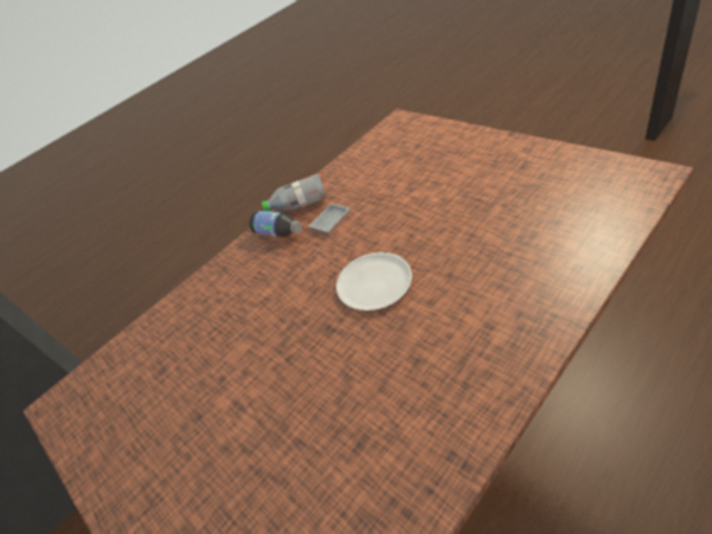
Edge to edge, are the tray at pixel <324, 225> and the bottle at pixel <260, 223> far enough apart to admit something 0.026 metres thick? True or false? False.
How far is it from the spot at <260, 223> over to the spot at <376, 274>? Approx. 0.348 metres.
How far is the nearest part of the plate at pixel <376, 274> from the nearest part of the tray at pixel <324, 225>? Approx. 0.131 metres.
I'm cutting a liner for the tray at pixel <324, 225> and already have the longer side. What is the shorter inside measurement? Approx. 0.056 metres.
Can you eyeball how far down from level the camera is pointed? Approx. 43°.
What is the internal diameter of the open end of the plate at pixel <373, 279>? Approx. 0.157 metres.
